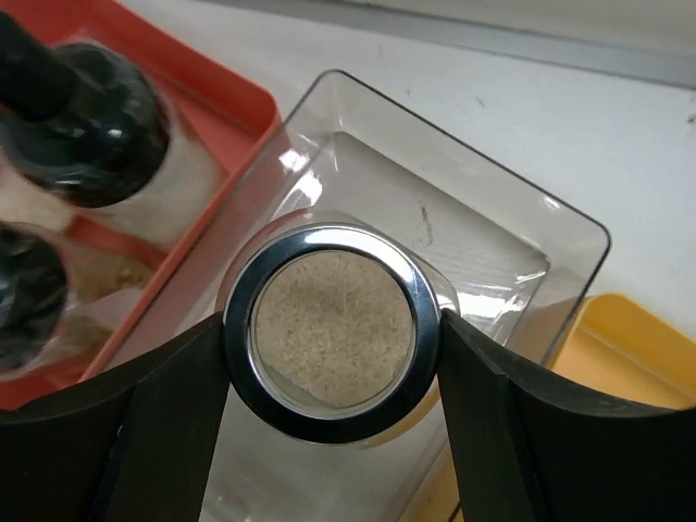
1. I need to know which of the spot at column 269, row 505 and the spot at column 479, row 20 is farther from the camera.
The spot at column 479, row 20 lies farther out.
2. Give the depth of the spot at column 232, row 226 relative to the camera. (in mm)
Close to 229 millimeters.
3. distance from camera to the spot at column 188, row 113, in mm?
268 millimeters or so.
